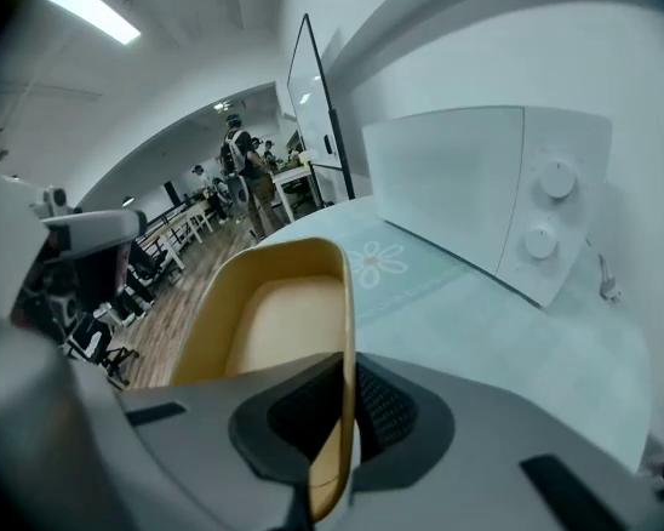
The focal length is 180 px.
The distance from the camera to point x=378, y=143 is 353 millimeters.
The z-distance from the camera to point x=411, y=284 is 301 millimeters.
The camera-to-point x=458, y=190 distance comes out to 231 millimeters.
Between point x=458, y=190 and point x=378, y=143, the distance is 219 millimeters.
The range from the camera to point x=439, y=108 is 501 millimeters.
